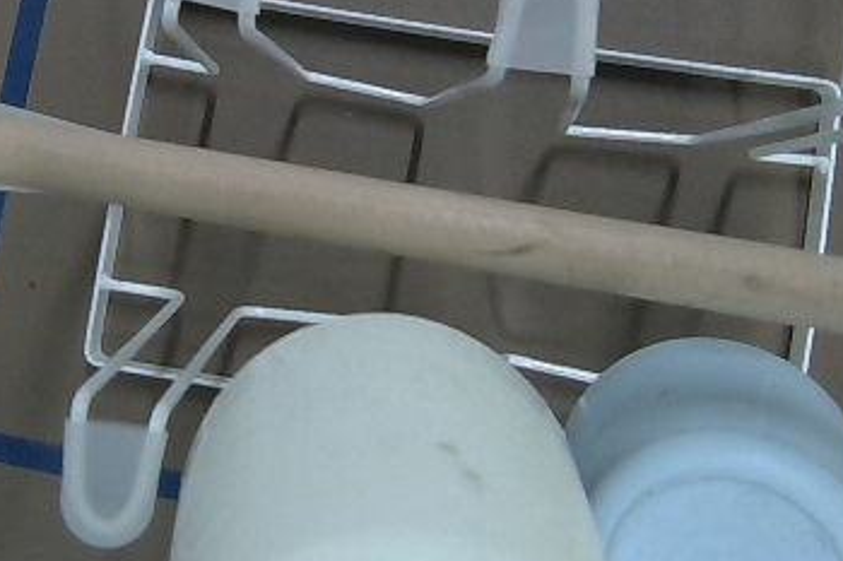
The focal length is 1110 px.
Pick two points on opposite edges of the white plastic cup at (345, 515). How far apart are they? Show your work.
Physical size ≈ 5.5 cm
Opposite edges: (179, 515), (588, 515)
Size in the image = 588 - 179 = 409 px
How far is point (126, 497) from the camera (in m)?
0.23
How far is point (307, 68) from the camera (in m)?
0.38
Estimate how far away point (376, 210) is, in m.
0.21
